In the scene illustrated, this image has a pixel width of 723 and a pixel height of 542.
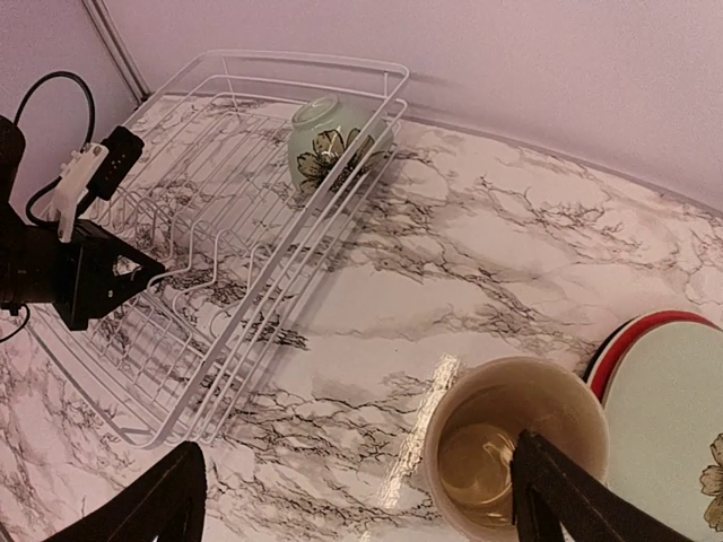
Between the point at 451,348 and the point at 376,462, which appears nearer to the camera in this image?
the point at 376,462

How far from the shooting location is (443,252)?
14.62 inches

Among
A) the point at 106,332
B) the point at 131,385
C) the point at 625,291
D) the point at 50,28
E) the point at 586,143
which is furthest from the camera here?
the point at 50,28

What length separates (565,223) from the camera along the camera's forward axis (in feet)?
1.208

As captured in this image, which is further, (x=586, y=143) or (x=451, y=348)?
(x=586, y=143)

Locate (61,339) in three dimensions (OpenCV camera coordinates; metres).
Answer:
(-0.357, 0.088, 0.382)

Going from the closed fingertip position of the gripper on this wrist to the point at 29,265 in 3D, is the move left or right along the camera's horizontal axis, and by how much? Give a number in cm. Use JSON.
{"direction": "left", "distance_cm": 21.5}

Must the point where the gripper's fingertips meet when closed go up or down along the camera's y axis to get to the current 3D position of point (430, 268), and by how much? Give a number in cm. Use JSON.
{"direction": "up", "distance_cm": 5.1}

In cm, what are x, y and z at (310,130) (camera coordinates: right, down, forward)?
(-4.0, -13.2, 35.7)

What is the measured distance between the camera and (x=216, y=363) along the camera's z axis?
0.341 m

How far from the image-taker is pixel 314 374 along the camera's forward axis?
0.327 m

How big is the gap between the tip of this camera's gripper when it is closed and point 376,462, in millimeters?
213

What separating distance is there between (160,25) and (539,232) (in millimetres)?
667

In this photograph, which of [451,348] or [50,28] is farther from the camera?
[50,28]

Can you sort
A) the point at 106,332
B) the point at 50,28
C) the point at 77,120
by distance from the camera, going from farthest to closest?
1. the point at 77,120
2. the point at 50,28
3. the point at 106,332

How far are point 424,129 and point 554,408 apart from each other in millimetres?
380

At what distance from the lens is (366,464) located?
0.920 ft

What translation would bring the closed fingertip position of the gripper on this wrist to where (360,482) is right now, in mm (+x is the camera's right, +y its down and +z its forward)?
(6, 116, 179)

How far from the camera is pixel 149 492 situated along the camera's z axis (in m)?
0.066

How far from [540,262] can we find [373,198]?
0.620 ft

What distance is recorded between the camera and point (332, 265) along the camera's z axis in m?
0.382

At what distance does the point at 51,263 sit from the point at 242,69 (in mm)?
466

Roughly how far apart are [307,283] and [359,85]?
0.298m

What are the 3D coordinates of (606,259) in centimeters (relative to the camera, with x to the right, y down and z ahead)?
(25.9, -0.9, 33.9)

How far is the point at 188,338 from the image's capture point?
14.25 inches

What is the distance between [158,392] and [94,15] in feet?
2.315

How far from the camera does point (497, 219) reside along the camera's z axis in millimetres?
382
